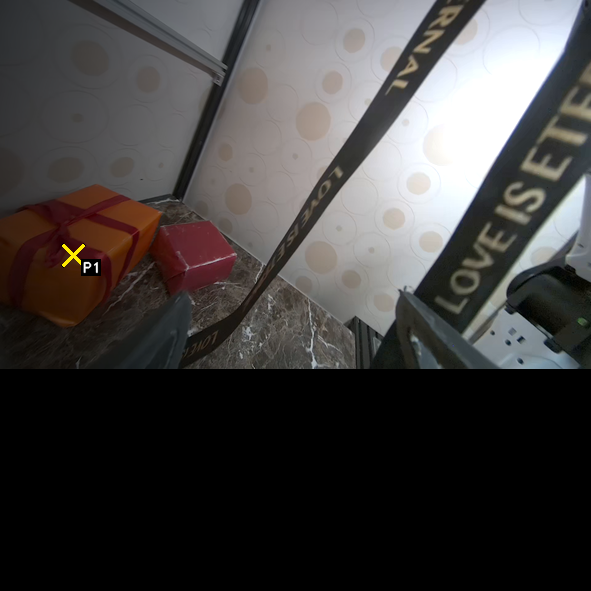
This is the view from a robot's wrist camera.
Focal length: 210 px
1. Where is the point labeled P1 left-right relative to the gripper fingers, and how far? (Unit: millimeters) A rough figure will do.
Left by 305 mm.
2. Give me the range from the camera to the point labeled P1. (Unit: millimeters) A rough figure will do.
287 mm.
